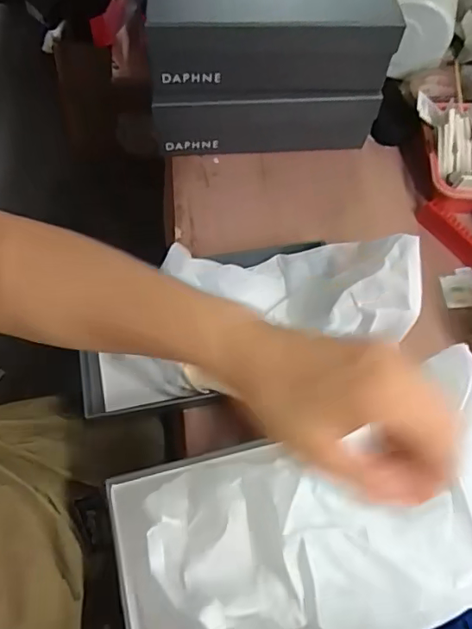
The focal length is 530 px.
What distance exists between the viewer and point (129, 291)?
1.052 ft

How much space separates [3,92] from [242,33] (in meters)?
1.45

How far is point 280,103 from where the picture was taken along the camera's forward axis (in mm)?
671

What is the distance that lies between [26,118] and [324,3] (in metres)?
1.40

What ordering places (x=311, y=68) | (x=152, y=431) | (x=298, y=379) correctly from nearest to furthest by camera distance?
(x=298, y=379) → (x=152, y=431) → (x=311, y=68)

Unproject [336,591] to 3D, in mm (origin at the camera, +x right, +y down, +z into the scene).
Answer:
(68, 190, 381)

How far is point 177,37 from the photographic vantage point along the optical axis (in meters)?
0.59

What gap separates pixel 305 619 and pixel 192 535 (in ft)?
0.32

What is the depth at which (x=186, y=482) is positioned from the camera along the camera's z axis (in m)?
0.46

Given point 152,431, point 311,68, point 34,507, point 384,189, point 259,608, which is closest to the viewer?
point 259,608

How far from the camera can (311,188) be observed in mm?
709

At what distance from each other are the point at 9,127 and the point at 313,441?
1800 millimetres

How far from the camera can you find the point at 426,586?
1.237ft

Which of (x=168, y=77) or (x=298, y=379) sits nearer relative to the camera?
(x=298, y=379)

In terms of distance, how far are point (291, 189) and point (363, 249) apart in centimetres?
16.3

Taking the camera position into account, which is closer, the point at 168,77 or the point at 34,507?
the point at 34,507

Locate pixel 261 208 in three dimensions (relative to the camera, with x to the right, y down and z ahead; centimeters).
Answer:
(3.3, -14.3, 70.3)

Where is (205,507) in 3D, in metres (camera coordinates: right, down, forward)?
(-0.025, 0.153, 0.432)

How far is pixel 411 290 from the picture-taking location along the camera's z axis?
52.5 centimetres

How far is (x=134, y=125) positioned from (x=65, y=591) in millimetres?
1339

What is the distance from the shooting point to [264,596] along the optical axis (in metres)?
0.38

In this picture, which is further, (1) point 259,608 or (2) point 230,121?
(2) point 230,121

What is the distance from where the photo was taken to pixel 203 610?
350mm
